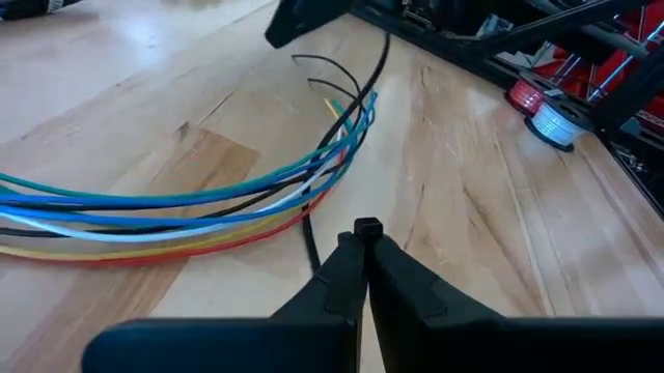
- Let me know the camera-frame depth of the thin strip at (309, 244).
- About 171 millimeters.
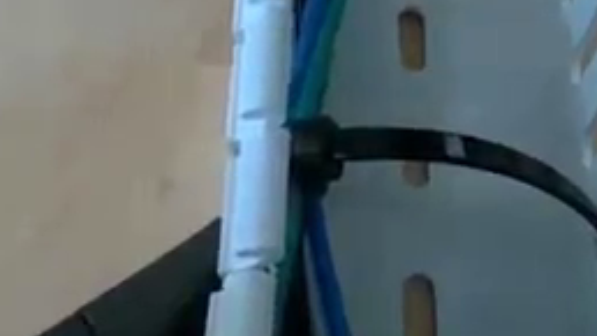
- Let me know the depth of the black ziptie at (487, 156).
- About 107 millimeters.
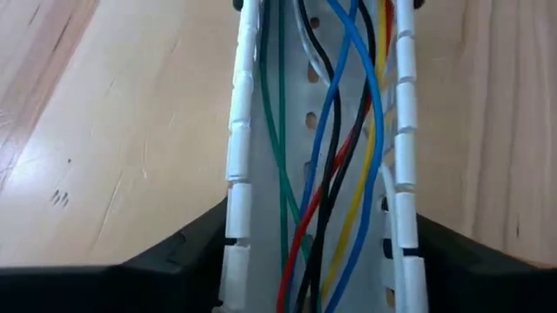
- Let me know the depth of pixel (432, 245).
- About 68 millimeters.
